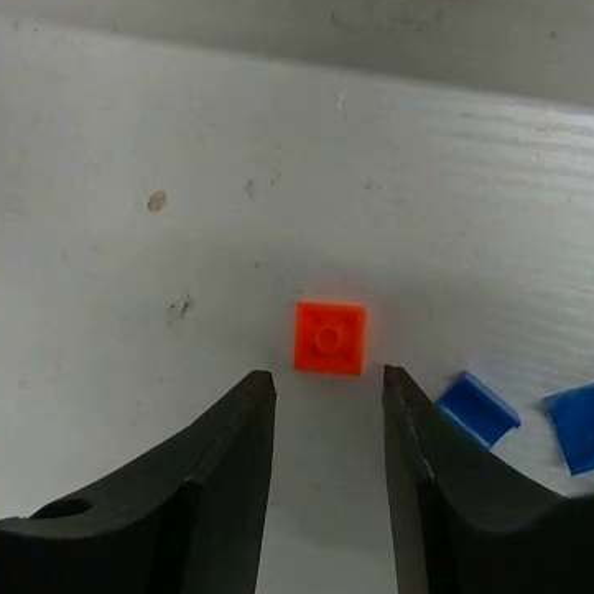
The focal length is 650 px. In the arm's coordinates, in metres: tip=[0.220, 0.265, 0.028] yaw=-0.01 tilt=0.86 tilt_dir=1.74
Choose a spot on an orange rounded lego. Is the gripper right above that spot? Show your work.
Orange rounded lego: pixel (331, 328)
Where the gripper would land: (330, 381)
Offset right in the image: about 0.001 m
Offset up in the image: about 0.012 m
Image right, in the arm's axes = (cos(yaw), sin(yaw)) = (cos(-0.01), sin(-0.01)) = (1.000, -0.010)
Image up, in the arm's axes = (-sin(yaw), cos(yaw)) = (0.010, 1.000)
Move = offset right * image right + offset up * image up = 0.001 * (1.000, -0.010) + 0.012 * (0.010, 1.000) = (0.001, 0.012) m
Goal = tip + move = (0.220, 0.265) + (0.001, 0.012) = (0.221, 0.277) m
Distance to move = sqrt(0.001^2 + 0.012^2) = 0.012 m
Lined up (within 0.02 m)? 0.012 < 0.02, so yes
